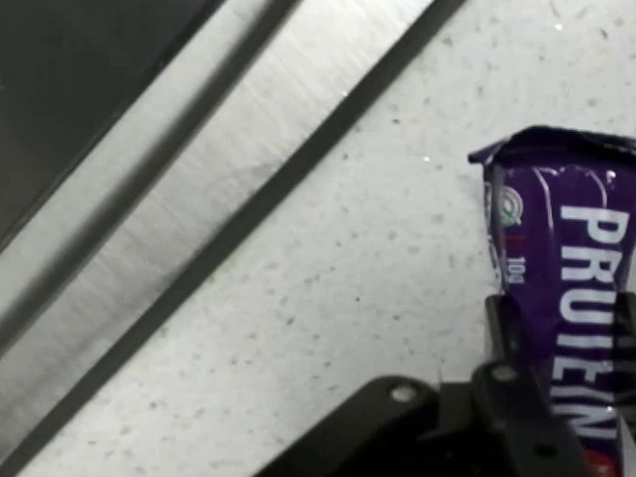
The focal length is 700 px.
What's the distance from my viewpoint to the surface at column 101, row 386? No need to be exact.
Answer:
Its depth is about 10 in.
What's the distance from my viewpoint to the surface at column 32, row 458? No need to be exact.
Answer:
Its depth is about 10 in.
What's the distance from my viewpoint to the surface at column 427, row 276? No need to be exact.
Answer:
Its depth is about 8 in.
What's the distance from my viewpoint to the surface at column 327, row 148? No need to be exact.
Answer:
Its depth is about 8 in.
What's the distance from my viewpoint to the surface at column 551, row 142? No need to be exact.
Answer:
Its depth is about 6 in.
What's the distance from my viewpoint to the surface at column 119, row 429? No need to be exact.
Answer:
Its depth is about 10 in.
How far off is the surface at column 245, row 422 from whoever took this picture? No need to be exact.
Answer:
That's 9 in.
